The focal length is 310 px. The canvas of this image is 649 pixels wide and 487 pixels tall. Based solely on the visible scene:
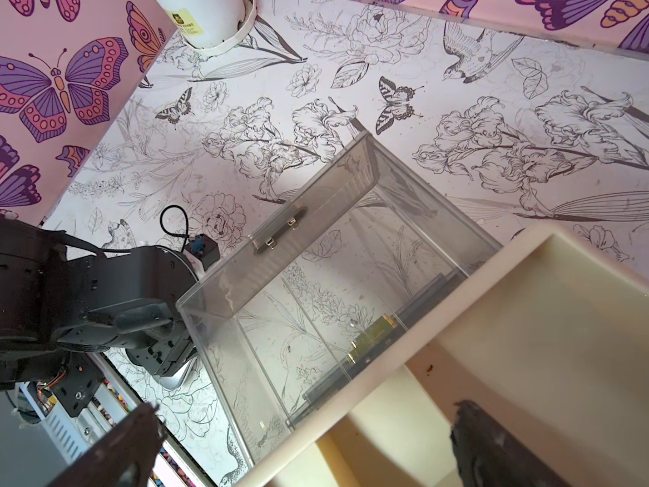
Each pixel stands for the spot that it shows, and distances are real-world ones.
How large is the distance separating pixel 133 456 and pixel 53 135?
30.43 inches

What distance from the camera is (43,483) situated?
42.6cm

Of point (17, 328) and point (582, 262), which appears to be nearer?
point (582, 262)

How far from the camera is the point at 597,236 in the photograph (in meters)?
0.368

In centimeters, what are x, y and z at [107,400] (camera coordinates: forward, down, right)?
(44.3, 22.3, -33.4)

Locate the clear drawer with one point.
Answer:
[338,191]

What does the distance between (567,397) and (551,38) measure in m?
0.516

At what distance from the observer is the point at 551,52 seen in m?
0.441

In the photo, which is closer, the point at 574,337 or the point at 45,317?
the point at 574,337

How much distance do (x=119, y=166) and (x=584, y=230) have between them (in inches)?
29.00

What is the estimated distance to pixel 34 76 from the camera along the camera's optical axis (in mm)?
536

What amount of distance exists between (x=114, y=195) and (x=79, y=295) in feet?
1.372

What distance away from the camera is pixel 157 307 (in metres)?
0.229

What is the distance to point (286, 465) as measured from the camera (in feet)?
0.454

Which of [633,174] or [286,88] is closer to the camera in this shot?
[633,174]

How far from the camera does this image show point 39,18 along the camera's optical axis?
513 mm

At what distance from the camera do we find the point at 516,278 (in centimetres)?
14.9

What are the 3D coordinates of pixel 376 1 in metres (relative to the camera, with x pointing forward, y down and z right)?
(0.559, -0.403, 0.090)
